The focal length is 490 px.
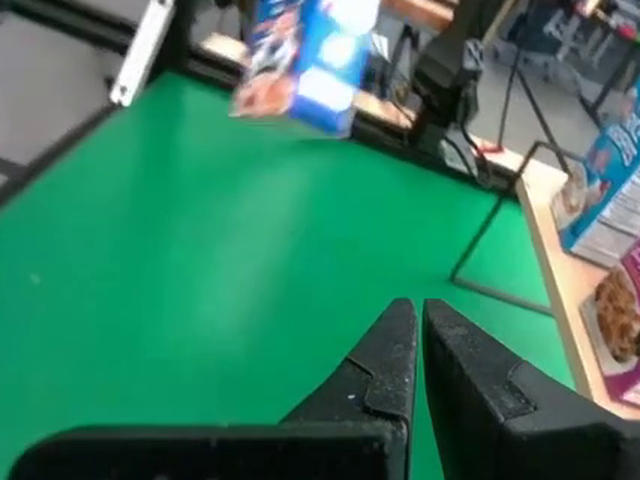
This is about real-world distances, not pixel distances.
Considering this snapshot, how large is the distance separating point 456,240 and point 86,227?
0.39 meters

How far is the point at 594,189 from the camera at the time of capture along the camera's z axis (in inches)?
12.99

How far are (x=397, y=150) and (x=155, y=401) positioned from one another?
1.547 ft

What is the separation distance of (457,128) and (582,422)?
0.65 meters

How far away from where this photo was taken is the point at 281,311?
42.1 centimetres

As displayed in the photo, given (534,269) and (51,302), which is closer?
(51,302)

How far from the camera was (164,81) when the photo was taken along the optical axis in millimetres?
649

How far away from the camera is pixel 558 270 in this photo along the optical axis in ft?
1.07

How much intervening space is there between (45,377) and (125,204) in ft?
0.58

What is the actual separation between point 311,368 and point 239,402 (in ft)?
0.21

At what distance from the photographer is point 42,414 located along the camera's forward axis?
0.31 metres

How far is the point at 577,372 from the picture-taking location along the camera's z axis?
0.26 metres

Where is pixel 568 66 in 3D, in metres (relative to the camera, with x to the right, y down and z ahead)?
(2.068, -1.443, 3.819)

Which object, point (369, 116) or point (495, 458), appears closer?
point (495, 458)

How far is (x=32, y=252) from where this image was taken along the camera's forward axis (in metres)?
0.40

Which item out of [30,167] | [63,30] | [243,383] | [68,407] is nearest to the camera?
[68,407]

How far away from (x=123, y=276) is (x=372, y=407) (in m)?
0.38

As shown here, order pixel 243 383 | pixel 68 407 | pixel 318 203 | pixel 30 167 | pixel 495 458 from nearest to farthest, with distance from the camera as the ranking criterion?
pixel 495 458 < pixel 68 407 < pixel 243 383 < pixel 30 167 < pixel 318 203

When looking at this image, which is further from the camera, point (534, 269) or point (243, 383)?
point (534, 269)

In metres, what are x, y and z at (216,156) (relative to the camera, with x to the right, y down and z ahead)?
(-0.112, -0.092, 0.559)

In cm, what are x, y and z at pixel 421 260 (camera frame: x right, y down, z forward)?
(11.4, 2.2, 53.1)

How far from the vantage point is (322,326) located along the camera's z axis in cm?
42.2

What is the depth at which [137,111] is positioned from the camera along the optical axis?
1.904 feet
